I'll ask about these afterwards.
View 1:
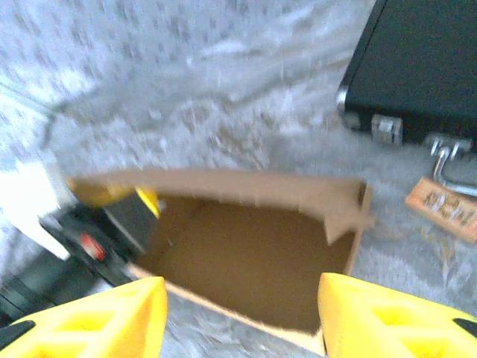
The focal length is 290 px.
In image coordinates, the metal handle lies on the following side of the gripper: right.
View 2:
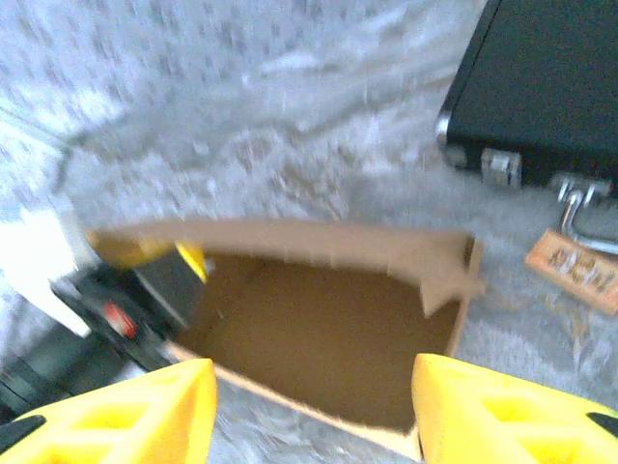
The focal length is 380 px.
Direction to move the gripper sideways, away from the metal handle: left.
